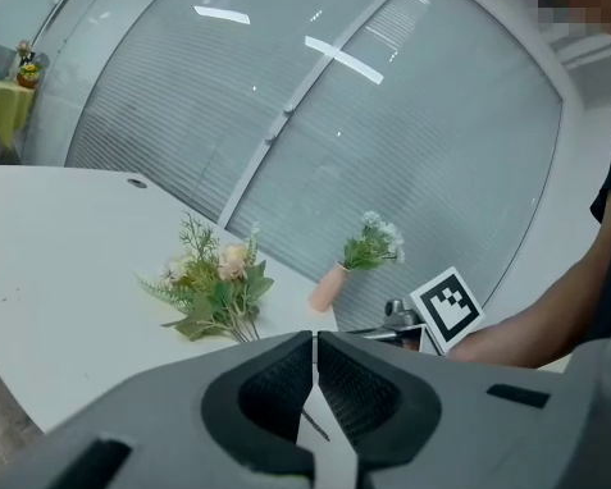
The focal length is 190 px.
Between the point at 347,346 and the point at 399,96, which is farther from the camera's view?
the point at 399,96

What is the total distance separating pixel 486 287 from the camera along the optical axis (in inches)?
24.36

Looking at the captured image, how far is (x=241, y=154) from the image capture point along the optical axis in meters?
0.574

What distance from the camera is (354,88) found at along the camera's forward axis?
1.671 feet

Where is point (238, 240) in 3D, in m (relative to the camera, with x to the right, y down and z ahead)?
(-0.214, -0.014, 0.604)

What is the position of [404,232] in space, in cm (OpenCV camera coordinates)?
(33.0, -4.0, 60.0)

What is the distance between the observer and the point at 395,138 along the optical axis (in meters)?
0.538

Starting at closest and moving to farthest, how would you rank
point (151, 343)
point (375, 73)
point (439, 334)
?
1. point (439, 334)
2. point (151, 343)
3. point (375, 73)

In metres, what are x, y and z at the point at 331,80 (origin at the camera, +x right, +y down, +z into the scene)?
(0.080, -0.537, 0.507)

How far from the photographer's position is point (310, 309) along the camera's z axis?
470mm

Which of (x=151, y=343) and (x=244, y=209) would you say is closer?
(x=151, y=343)

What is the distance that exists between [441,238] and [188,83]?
3.540ft

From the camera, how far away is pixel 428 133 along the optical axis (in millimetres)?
523

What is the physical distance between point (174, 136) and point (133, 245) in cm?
50.1

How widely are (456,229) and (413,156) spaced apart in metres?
0.307

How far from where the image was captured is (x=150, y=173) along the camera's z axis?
60.1 centimetres

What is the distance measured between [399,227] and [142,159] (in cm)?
98.6

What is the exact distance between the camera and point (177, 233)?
423mm

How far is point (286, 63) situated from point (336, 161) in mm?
390

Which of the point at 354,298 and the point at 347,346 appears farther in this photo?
the point at 354,298

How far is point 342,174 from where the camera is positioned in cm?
57.5

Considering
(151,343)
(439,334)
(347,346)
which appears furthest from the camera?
(151,343)

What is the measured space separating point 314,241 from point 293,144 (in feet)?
1.047
